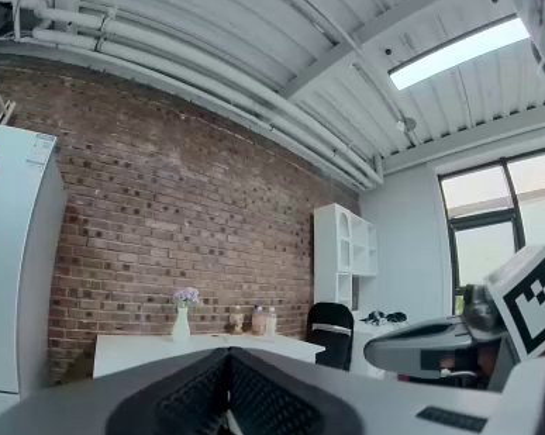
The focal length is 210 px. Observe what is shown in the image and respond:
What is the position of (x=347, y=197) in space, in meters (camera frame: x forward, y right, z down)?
(3.067, 1.065, -0.289)

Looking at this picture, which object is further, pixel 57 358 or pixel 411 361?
pixel 57 358

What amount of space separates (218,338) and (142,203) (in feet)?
3.278

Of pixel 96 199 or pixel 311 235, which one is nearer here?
pixel 96 199

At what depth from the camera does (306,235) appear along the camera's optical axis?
2198 mm

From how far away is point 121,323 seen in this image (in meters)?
0.914

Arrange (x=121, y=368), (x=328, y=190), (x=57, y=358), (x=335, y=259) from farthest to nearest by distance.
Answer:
1. (x=328, y=190)
2. (x=335, y=259)
3. (x=57, y=358)
4. (x=121, y=368)

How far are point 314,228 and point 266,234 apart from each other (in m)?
0.616

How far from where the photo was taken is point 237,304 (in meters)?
1.471

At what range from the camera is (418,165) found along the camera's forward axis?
2808mm

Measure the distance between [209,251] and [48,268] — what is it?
978 mm

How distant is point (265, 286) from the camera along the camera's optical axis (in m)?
1.693

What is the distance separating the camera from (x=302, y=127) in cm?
218.5

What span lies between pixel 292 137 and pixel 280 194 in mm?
637

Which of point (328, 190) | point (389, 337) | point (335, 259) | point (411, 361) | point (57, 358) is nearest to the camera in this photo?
point (411, 361)

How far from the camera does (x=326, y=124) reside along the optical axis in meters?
2.511

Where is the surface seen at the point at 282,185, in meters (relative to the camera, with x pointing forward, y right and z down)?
(2.123, 0.100, -0.319)

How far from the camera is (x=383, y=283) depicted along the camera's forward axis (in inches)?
102.90

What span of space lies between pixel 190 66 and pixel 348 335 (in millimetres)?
2513

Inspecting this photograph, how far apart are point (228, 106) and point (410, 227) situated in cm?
257.1

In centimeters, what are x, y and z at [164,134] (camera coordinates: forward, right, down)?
(138.5, -76.1, -62.9)

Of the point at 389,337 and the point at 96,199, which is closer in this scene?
the point at 389,337

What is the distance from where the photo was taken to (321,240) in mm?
2110
